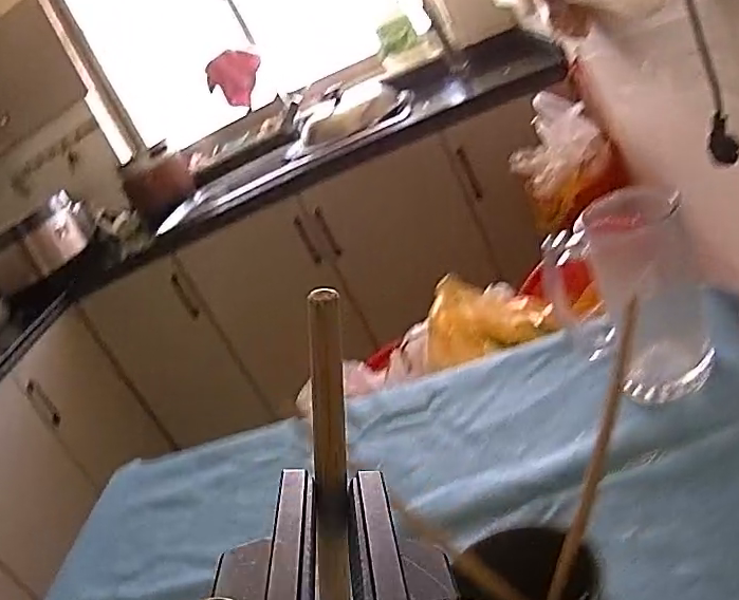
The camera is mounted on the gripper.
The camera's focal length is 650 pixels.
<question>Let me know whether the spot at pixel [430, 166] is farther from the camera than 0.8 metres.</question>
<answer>yep</answer>
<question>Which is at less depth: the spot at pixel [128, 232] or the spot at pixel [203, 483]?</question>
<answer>spot at pixel [203, 483]</answer>
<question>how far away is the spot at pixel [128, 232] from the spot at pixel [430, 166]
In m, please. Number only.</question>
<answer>1.05</answer>
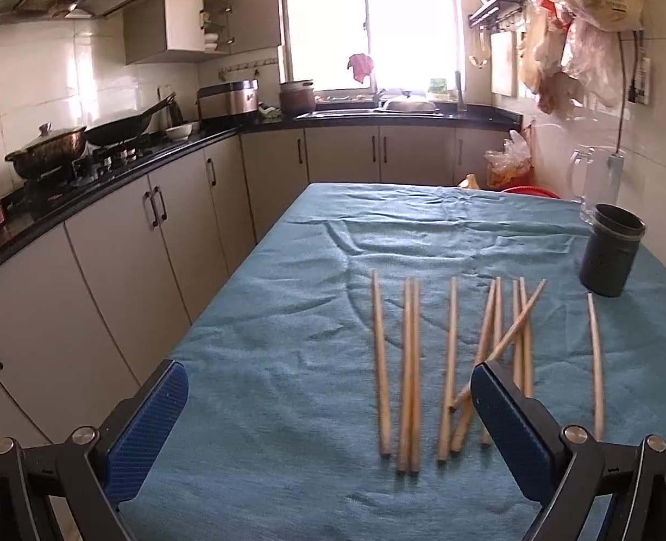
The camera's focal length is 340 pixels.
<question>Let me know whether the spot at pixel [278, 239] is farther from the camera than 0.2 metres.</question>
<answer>yep</answer>
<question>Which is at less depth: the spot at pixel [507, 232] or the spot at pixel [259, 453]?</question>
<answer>spot at pixel [259, 453]</answer>
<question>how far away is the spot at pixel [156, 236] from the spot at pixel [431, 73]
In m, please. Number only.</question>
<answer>1.85</answer>
